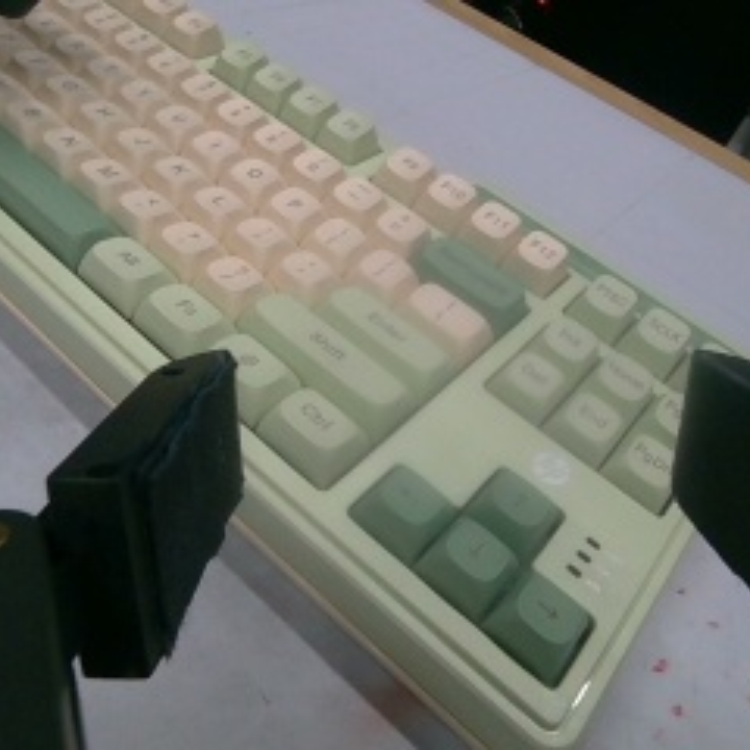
The true width of the Ctrl key @ (x=310, y=432) is 22 mm.
When the space bar @ (x=45, y=204) and the Ctrl key @ (x=310, y=432) are compared by camera distance, the farther is the space bar.
In this image, the depth of the keyboard @ (x=179, y=201) is roughly 208 mm.
